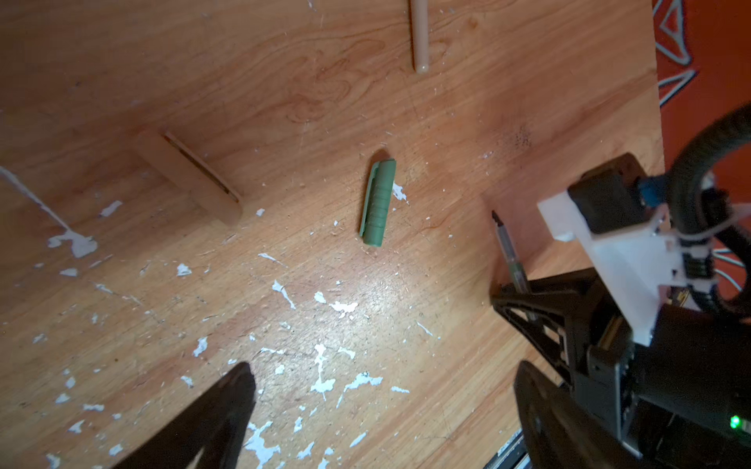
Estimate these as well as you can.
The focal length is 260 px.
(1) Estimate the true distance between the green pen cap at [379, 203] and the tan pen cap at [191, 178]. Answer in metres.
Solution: roughly 0.109 metres
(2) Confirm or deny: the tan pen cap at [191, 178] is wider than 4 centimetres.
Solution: no
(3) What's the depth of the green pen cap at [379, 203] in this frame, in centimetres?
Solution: roughly 18.1 centimetres
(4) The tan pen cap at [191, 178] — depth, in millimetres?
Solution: roughly 142 millimetres
